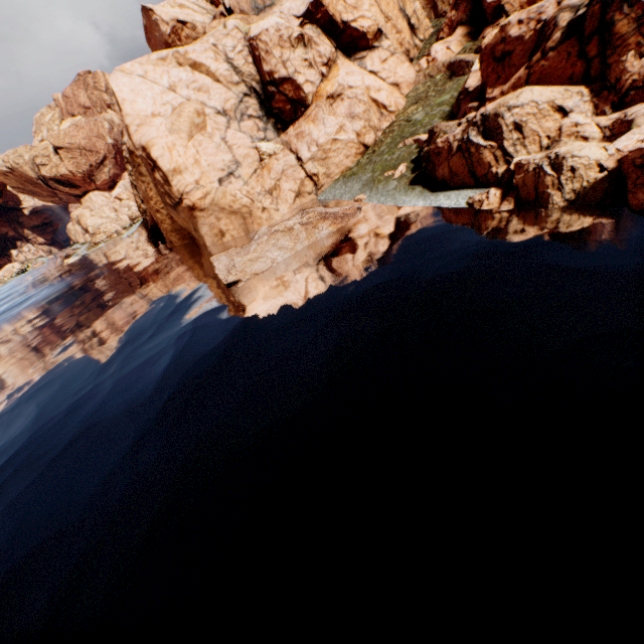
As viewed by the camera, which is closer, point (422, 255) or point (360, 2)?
point (422, 255)

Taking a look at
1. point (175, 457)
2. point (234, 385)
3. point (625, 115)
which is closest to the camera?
point (175, 457)

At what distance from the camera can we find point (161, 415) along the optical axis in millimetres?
14695

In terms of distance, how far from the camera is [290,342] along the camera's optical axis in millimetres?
15555

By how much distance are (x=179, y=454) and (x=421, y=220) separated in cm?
1896

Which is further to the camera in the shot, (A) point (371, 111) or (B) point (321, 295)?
(A) point (371, 111)

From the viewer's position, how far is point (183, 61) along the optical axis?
38969mm

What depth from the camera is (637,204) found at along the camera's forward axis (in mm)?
13367

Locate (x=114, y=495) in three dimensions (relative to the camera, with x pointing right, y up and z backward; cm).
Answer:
(-764, -638, -1184)

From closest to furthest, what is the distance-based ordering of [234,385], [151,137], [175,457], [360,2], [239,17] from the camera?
[175,457] → [234,385] → [151,137] → [360,2] → [239,17]

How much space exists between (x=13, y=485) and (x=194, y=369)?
911 centimetres

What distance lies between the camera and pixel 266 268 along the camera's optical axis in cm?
2430

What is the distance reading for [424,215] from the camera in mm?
21688

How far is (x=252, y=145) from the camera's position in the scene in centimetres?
4169

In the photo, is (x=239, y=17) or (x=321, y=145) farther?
(x=239, y=17)

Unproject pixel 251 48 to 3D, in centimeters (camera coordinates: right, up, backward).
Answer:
(-894, 3444, -4059)

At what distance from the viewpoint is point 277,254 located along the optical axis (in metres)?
24.8

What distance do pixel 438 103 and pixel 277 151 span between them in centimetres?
1960

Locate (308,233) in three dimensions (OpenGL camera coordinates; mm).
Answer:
(-1076, 6973, -25500)

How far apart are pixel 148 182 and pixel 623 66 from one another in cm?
4245

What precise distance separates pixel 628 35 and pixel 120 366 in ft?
107

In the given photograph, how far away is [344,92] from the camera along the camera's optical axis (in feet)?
123

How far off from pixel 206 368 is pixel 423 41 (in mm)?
56111
